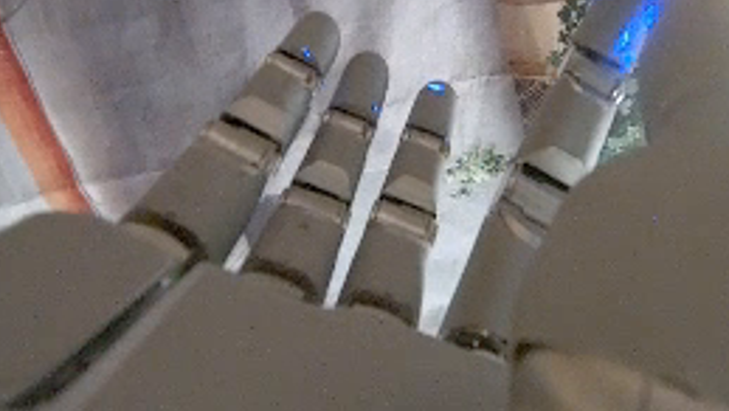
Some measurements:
> Tell me if the spot at pixel (x=178, y=130) is beyond 40 cm from the camera.
Yes
> How distant is the spot at pixel (x=178, y=130) from the spot at pixel (x=499, y=7)? Use centimetres. Tell me briefly.
It's about 31.2 cm.
> Distance of the spot at pixel (x=189, y=7) from the lens? Use centimetres. Tell me briefly.
About 53.4 cm.
> how far is the spot at pixel (x=189, y=7) from the spot at pixel (x=533, y=12) in real life
Use centimetres. Tell me briefly.
Roughly 29.5 cm.
> From this vantage point, how far off is the spot at pixel (x=533, y=12)? Use centimetres. Tell me briefly.
53.2 cm or so.
